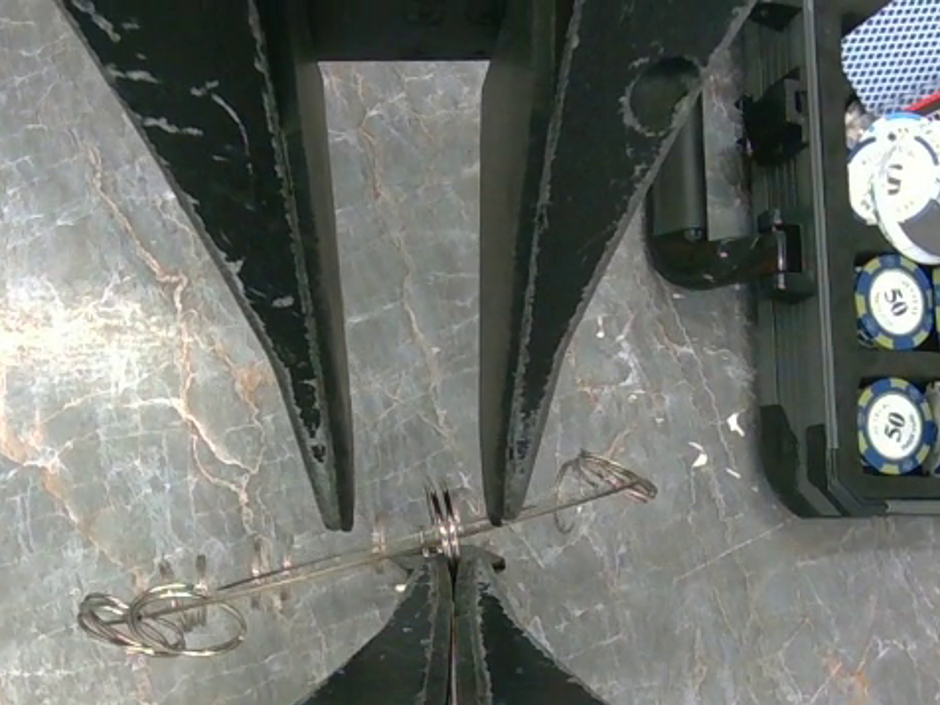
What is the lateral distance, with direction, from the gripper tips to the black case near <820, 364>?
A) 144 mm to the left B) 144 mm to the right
B) 144 mm to the right
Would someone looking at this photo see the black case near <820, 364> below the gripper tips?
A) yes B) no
B) no
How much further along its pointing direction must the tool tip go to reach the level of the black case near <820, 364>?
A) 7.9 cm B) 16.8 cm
B) 16.8 cm
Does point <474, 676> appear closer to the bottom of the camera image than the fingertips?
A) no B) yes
B) yes
